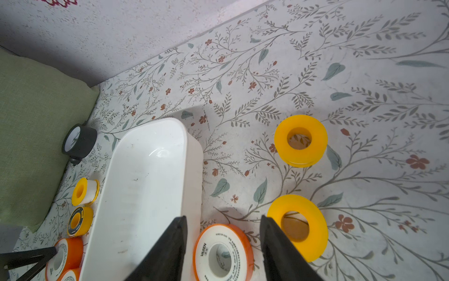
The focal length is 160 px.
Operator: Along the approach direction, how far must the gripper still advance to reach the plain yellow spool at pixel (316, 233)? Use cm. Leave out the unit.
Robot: 3.7
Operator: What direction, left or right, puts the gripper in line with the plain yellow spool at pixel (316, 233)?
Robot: right
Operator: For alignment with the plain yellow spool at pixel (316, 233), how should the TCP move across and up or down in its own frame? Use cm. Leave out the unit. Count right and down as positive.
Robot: [9.1, 6.0]
